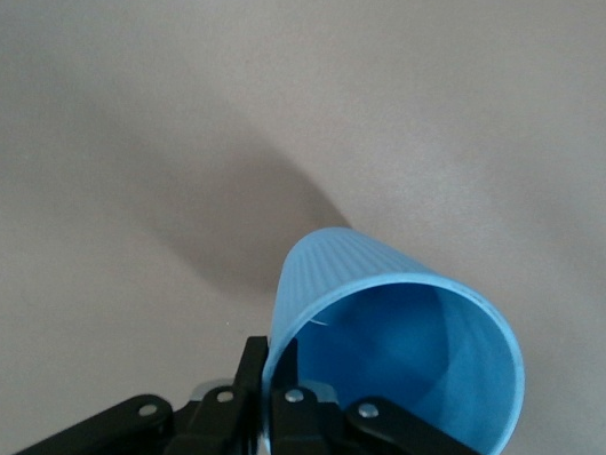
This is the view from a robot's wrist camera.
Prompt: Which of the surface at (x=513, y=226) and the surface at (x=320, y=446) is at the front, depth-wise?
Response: surface at (x=320, y=446)

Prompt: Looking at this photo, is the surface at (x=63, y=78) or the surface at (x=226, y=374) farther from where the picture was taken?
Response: surface at (x=226, y=374)

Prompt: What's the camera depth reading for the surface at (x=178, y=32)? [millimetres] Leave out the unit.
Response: 219

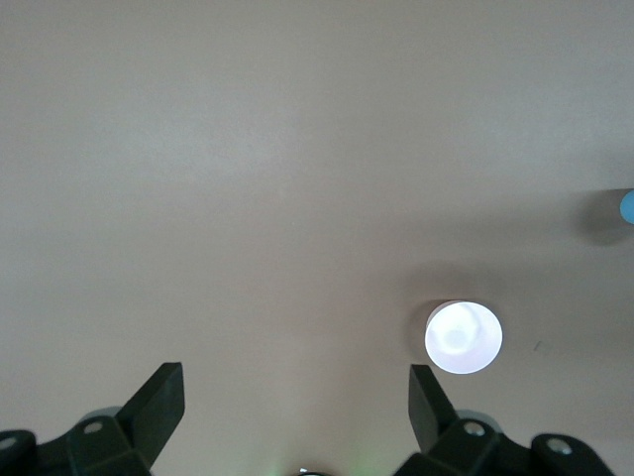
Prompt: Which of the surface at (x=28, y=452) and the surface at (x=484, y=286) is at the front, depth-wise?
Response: surface at (x=28, y=452)

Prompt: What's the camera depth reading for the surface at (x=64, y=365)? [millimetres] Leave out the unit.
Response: 685

